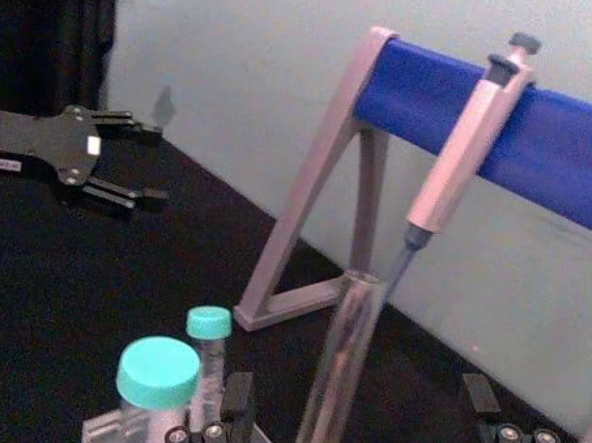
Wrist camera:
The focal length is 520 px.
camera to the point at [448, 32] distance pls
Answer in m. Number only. 0.478
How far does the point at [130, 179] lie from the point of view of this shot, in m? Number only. 0.711
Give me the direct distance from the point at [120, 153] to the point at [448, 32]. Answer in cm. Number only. 51.4
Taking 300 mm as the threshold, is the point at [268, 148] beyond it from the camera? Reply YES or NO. YES
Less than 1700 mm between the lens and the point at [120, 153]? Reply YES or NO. YES
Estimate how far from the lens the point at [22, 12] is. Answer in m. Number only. 0.911
